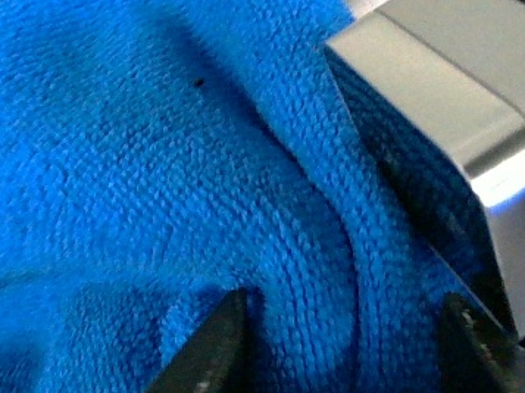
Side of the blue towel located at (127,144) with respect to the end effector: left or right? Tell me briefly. The lateral correction needed for the blue towel located at (127,144) is to the left.
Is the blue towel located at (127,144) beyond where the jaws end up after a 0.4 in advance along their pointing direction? Yes
